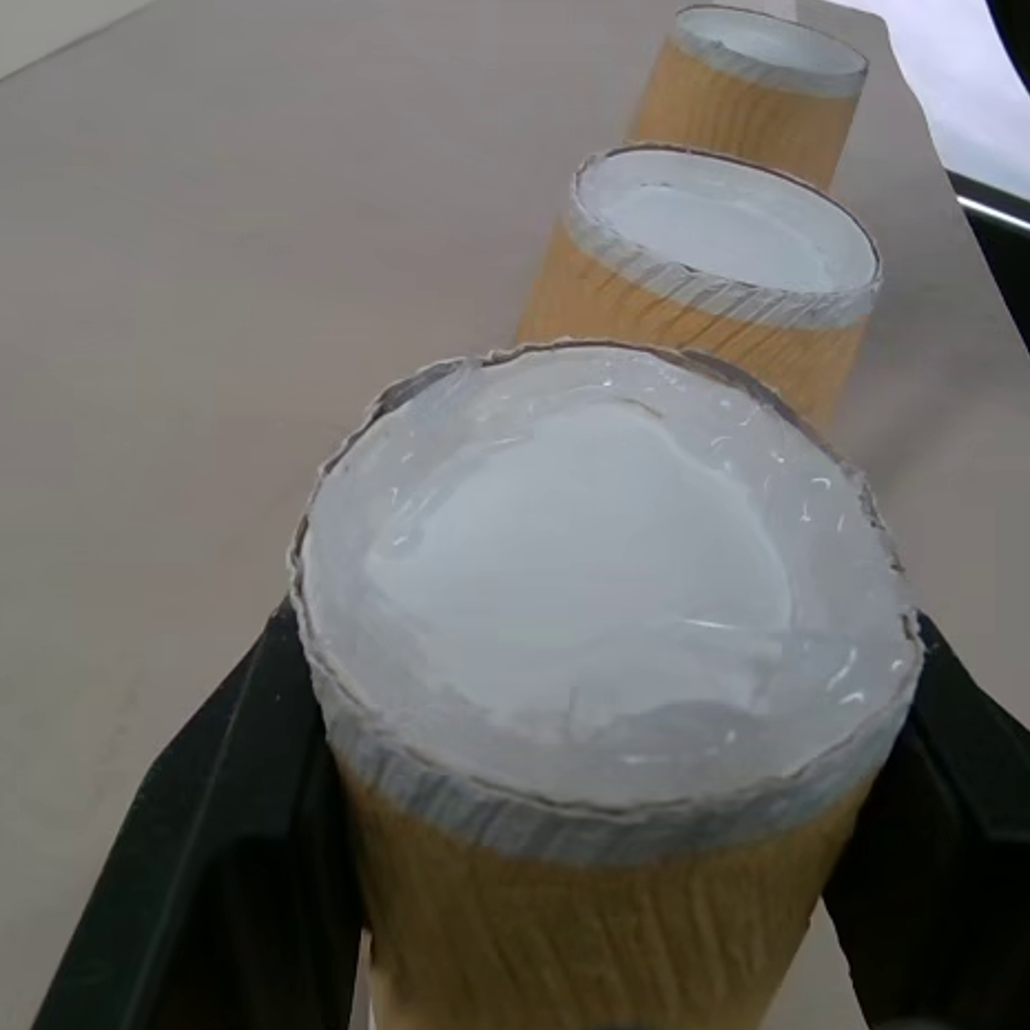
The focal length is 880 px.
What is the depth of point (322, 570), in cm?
6.6
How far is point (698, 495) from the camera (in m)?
0.072
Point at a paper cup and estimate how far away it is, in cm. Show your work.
Position in the image: (760, 89)
Endpoints: (655, 67), (850, 115)
Apparent size = √((850 − 655)² + (115 − 67)²) = 201 px
Real size ≈ 5.3 cm
Distance = focal length × real size / apparent size = 880 × 5.3 / 201 = 23.2 cm
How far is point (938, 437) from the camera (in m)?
0.254
